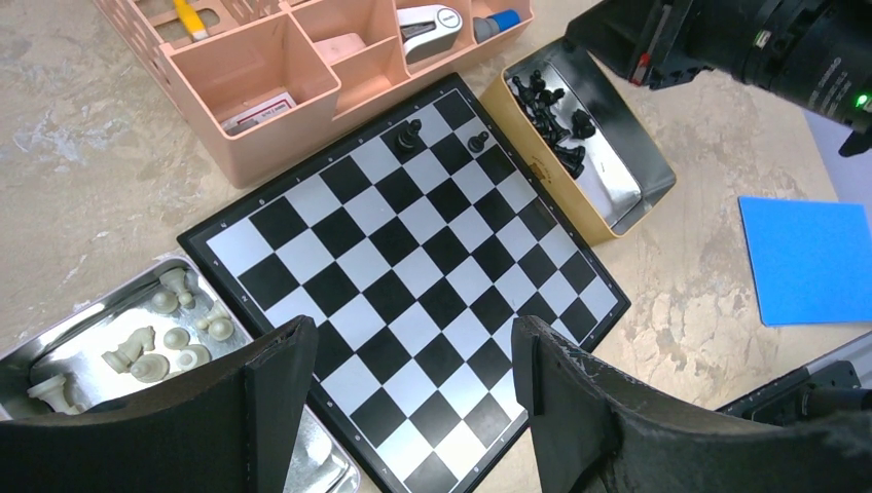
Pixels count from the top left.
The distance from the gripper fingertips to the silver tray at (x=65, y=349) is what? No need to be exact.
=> Roughly 26 cm.
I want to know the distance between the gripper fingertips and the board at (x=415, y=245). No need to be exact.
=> That's about 22 cm.
